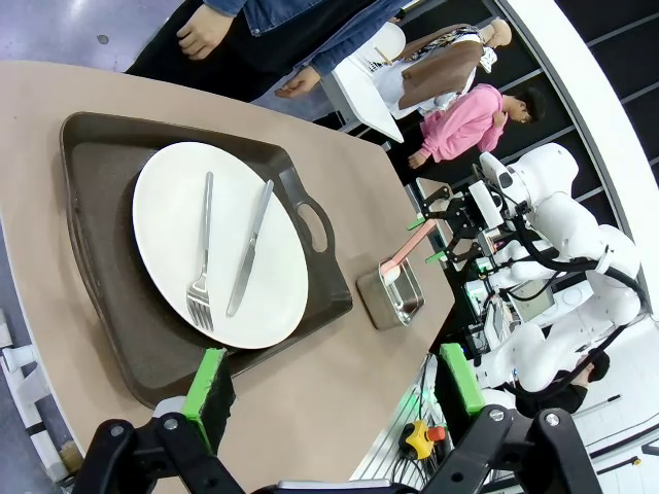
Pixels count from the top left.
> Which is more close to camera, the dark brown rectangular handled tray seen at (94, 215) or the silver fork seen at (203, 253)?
The dark brown rectangular handled tray
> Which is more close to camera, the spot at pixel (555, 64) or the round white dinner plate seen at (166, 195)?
The round white dinner plate seen at (166, 195)
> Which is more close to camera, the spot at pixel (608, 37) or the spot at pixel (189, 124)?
The spot at pixel (189, 124)
